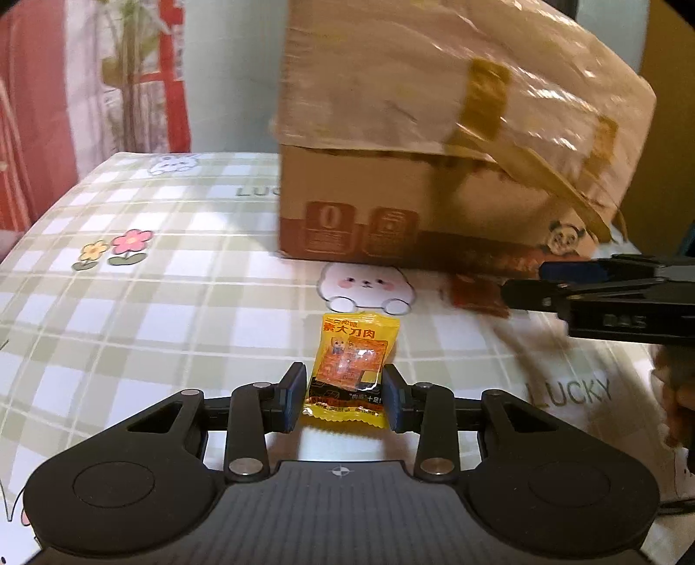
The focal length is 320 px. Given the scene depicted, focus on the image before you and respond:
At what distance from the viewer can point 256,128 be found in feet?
3.732

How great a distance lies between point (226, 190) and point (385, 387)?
28.1cm

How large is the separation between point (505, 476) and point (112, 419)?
0.590 feet

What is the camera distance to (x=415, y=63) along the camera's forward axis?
0.143 m

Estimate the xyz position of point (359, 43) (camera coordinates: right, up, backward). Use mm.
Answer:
(10, 135, -136)

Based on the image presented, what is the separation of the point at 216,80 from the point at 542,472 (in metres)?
1.221

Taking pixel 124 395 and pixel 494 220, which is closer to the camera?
pixel 124 395

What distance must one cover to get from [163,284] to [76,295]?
0.258 ft

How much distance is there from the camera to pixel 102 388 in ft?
0.476

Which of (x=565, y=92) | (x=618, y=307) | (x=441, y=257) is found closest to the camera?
(x=618, y=307)

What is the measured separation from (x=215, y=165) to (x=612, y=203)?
17.37 inches

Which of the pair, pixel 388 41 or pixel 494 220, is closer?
pixel 388 41

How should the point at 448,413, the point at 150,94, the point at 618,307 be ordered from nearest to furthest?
the point at 448,413
the point at 618,307
the point at 150,94

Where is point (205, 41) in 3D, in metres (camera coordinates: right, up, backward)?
(-0.440, 0.819, -0.745)

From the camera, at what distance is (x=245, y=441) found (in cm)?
7.0

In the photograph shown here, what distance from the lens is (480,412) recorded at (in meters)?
0.089

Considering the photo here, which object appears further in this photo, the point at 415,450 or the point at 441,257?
the point at 441,257

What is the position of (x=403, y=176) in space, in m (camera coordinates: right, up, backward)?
(0.040, 0.075, -0.196)

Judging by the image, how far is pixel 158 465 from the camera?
5.4cm

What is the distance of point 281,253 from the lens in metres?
0.238

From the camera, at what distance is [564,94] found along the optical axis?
14.3 centimetres

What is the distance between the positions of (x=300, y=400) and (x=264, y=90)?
1267 mm

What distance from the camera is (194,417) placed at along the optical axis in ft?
0.260
